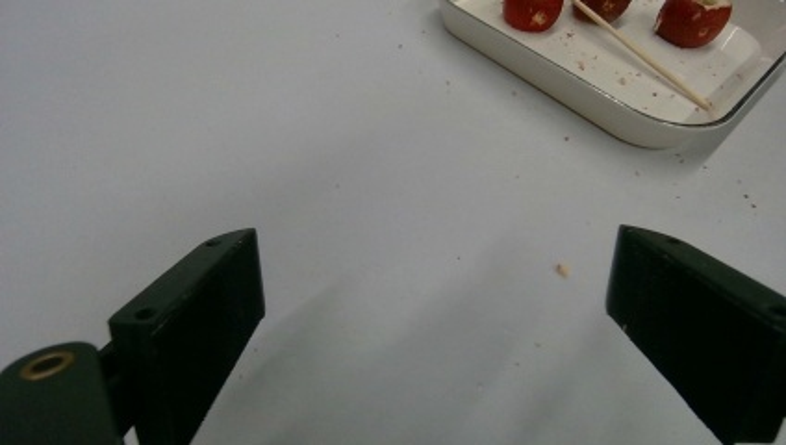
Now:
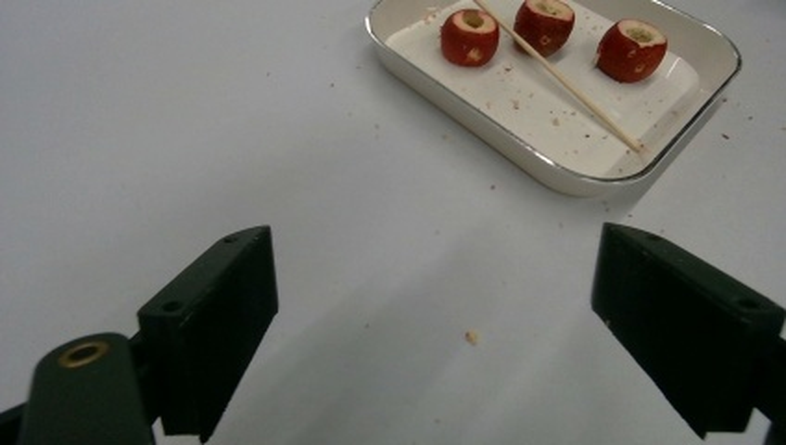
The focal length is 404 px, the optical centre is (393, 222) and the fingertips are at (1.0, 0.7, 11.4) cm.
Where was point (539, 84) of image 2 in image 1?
[602, 48]
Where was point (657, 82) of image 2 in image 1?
[717, 49]
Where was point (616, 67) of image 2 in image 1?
[679, 32]
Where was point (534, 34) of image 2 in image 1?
[596, 0]
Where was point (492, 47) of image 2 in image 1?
[556, 10]
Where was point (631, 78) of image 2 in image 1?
[693, 43]
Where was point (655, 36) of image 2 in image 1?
[719, 0]
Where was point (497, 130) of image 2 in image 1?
[572, 80]
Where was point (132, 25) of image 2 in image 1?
out of view
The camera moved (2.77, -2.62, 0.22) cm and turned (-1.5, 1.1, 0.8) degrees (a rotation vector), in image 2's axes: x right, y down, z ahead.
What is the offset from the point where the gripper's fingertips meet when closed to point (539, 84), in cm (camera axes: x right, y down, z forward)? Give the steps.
Match in image 1: (602, 48)
Lens distortion: small
With the camera's turn undone = (602, 48) rotated by (1.5, -1.1, -0.8) degrees = (592, 34)
Shift in x = 592 − 539 = 53 px
Pixels from centre = 592 − 393 = 199 px
Depth = (focal length × move right − pixels from centre × move ahead) / shift = (404 × 2.77 − 199 × 0.22) / 53 = (1119.08 − 43.78) / 53 = 1075.3 / 53 = 20.3 cm
Right of the camera = (x − centre x) × depth / focal length = (539 − 393) × 20.3 / 404 = 7.3 cm
Down from the camera = (y − centre y) × depth / focal length = (84 − 222) × 20.3 / 404 = -6.9 cm
From the fingertips = (right, down, depth) − fingertips = (7.3, -6.9, 20.3) − (1.0, 0.7, 11.4) = (6.3, -7.6, 8.9) cm
Between the fingers? no
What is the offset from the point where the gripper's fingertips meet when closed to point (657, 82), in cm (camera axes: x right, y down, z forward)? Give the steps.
Match in image 1: (717, 49)
Lens distortion: small
With the camera's turn undone = (717, 49) rotated by (1.5, -1.1, -0.8) degrees = (706, 35)
Shift in x = 706 − 657 = 49 px
Pixels from centre = 706 − 393 = 313 px
Depth = (focal length × move right − pixels from centre × move ahead) / shift = (404 × 2.77 − 313 × 0.22) / 49 = (1119.08 − 68.86) / 49 = 1050.22 / 49 = 21.4 cm
Right of the camera = (x − centre x) × depth / focal length = (657 − 393) × 21.4 / 404 = 14.0 cm
Down from the camera = (y − centre y) × depth / focal length = (82 − 222) × 21.4 / 404 = -7.4 cm
From the fingertips = (right, down, depth) − fingertips = (14.0, -7.4, 21.4) − (1.0, 0.7, 11.4) = (13.0, -8.1, 10.0) cm
Between the fingers? no
